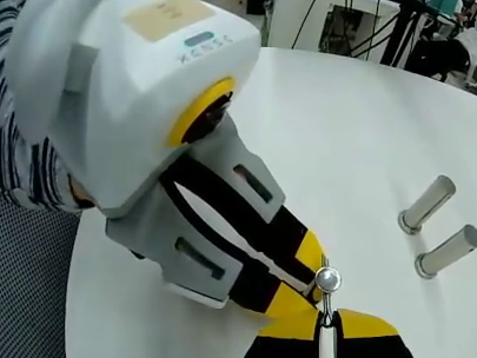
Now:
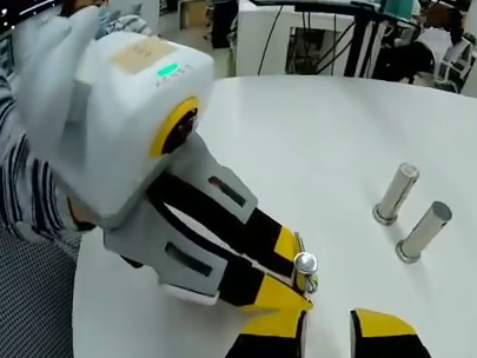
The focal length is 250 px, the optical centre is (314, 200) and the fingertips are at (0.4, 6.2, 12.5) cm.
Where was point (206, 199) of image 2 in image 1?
[229, 190]
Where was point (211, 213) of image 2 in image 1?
[232, 205]
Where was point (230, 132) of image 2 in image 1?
[261, 109]
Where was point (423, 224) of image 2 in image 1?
[449, 243]
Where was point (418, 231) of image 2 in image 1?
[443, 249]
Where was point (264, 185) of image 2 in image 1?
[291, 171]
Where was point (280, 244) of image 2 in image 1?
[303, 250]
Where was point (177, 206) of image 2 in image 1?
[195, 193]
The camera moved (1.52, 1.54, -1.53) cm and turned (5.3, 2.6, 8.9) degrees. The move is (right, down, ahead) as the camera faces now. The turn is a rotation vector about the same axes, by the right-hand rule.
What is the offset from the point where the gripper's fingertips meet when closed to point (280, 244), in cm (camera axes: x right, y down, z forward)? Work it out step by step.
Same point in image 1: (303, 250)
Lens distortion: small
Corrected for the turn = (303, 250) rotated by (-5.3, -2.6, -8.9) degrees = (301, 277)
Parallax in y = 277 - 244 = 33 px
Pixels from centre = 277 - 200 = 77 px
Depth = (focal length * move down - pixels from centre * move ahead) / parallax = (250 * 1.54 - 77 * (-1.53)) / 33 = (385 - (-117.81)) / 33 = 502.81 / 33 = 15.2 cm
Right of the camera = (x - centre x) * depth / focal length = (280 - 314) * 15.2 / 250 = -2.1 cm
Down from the camera = (y - centre y) * depth / focal length = (244 - 200) * 15.2 / 250 = 2.7 cm
Offset = (right, down, depth) - fingertips = (-2.1, 2.7, 15.2) - (0.4, 6.2, 12.5) = (-2.5, -3.5, 2.7) cm
Between the fingers? no
